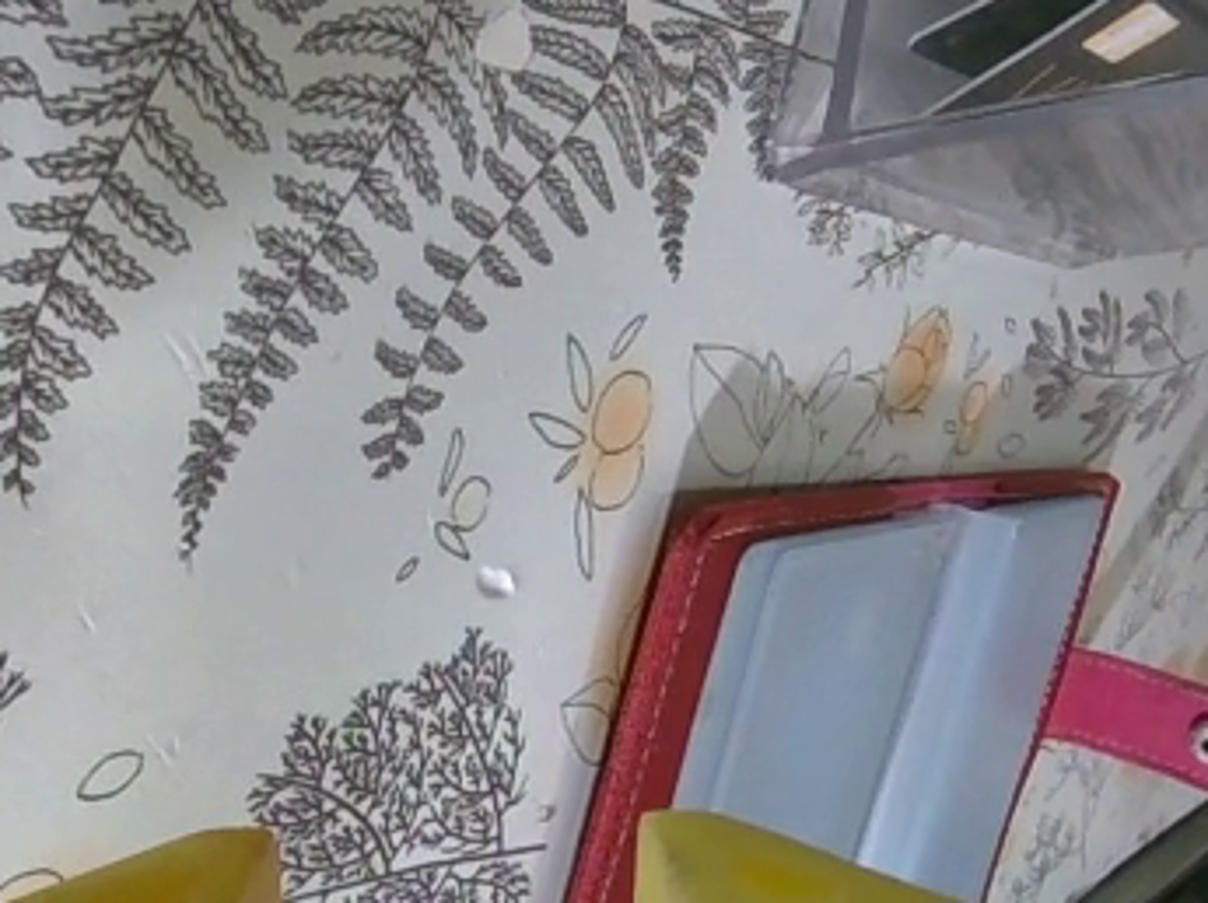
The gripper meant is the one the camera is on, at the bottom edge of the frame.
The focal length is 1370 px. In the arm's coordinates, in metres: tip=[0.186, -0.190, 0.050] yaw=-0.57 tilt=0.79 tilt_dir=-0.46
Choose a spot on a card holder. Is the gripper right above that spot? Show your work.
Card holder: pixel (856, 666)
Spot straight below the gripper: (146, 672)
Gap right in the image ~ 0.112 m
Gap up in the image ~ -0.048 m
Image right, in the arm's axes = (cos(yaw), sin(yaw)) = (cos(-0.57), sin(-0.57)) = (0.842, -0.540)
Image up, in the arm's axes = (-sin(yaw), cos(yaw)) = (0.540, 0.842)
Move = gap right * image right + gap up * image up = 0.112 * (0.842, -0.540) + (-0.048) * (0.540, 0.842) = (0.068, -0.101) m
Goal = tip + move = (0.186, -0.190) + (0.068, -0.101) = (0.254, -0.291) m
Distance to move = sqrt(0.068**2 + (-0.101)**2) = 0.122 m
Lined up (within 0.02 m)? 0.122 >= 0.02, so no
